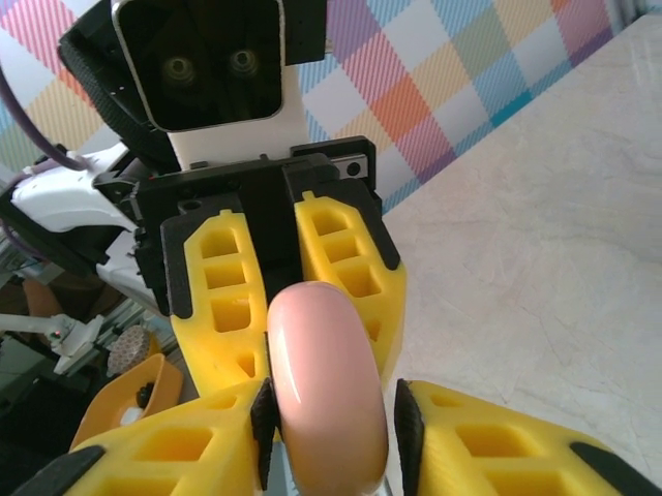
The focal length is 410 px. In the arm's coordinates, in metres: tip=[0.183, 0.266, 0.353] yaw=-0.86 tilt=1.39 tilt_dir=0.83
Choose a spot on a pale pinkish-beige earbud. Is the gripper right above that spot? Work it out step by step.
Pale pinkish-beige earbud: pixel (327, 384)
Spot straight below the gripper: (332, 402)
Gap right in the picture ≈ 0.008 m
Gap up in the picture ≈ -0.007 m, ignoring height (the point only appears above the landing spot because of the viewpoint)
Picture right, in the arm's axes = (cos(yaw), sin(yaw)) = (cos(-0.86), sin(-0.86)) = (0.652, -0.758)
Picture up, in the arm's axes = (-sin(yaw), cos(yaw)) = (0.758, 0.652)
Move = gap right × picture right + gap up × picture up = 0.008 × (0.652, -0.758) + (-0.007) × (0.758, 0.652) = (0.000, -0.011) m
Goal = tip + move = (0.183, 0.266) + (0.000, -0.011) = (0.183, 0.255) m
Length of the move = √(0.000² + (-0.011)²) = 0.011 m
Lined up (within 0.02 m)? 0.011 < 0.02, so yes
